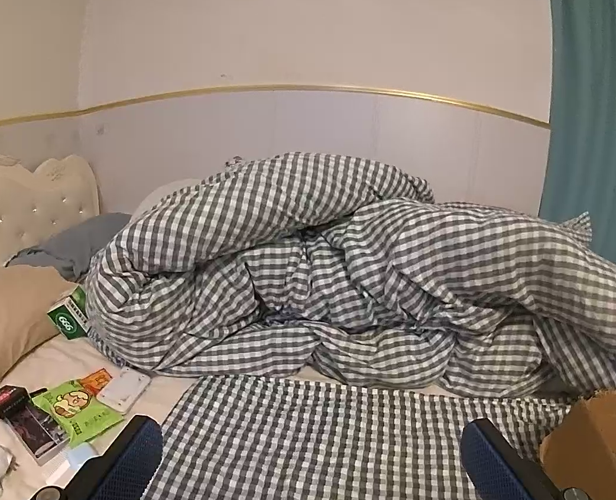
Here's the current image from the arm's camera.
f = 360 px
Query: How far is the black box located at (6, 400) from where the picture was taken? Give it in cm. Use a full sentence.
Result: The black box located at (6, 400) lies at roughly 43.3 cm from the camera.
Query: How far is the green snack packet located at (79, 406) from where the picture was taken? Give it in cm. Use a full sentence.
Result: The green snack packet located at (79, 406) lies at roughly 45.8 cm from the camera.
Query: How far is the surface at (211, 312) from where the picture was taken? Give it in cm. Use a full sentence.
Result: The surface at (211, 312) lies at roughly 60.5 cm from the camera.
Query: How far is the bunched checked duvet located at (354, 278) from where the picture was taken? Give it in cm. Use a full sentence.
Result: The bunched checked duvet located at (354, 278) lies at roughly 59.9 cm from the camera.
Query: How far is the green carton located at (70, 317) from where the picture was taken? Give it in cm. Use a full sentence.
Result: The green carton located at (70, 317) lies at roughly 69.2 cm from the camera.
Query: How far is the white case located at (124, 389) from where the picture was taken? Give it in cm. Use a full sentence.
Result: The white case located at (124, 389) lies at roughly 55.1 cm from the camera.
